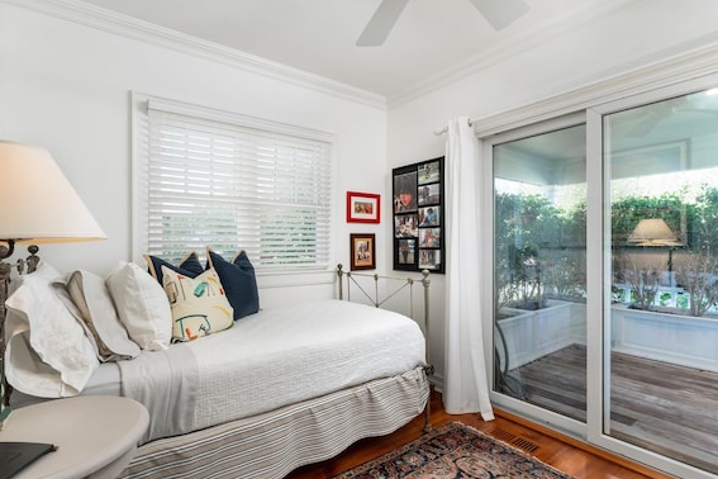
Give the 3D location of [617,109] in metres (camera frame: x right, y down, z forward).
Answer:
(1.44, -0.73, 2.17)

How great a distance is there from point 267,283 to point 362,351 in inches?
43.3

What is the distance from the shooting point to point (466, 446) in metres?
2.23

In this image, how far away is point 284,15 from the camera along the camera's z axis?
89.8 inches

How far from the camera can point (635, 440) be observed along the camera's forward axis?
2140 mm

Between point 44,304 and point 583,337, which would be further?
point 583,337

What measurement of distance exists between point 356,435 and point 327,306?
37.6 inches

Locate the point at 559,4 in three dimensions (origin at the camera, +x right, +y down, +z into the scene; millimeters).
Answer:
(1153, -1360, 2235)

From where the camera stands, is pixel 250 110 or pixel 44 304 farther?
pixel 250 110

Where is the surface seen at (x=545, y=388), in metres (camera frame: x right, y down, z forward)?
(1.26, 1.02, 2.59)

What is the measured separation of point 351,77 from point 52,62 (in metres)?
2.04

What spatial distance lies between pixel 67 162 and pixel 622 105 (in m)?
3.18

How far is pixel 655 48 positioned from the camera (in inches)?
80.6

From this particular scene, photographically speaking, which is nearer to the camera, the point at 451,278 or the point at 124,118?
the point at 124,118

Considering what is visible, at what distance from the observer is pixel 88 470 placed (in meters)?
0.86

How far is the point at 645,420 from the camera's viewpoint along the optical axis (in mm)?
2139

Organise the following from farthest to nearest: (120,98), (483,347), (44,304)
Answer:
(483,347)
(120,98)
(44,304)

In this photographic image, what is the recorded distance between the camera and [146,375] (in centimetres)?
145

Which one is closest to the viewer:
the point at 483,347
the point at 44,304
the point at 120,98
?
the point at 44,304

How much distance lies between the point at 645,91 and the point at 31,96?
3350 mm

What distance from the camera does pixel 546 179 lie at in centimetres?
259

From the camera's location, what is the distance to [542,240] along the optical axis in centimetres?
261

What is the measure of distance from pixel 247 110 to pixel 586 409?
303cm
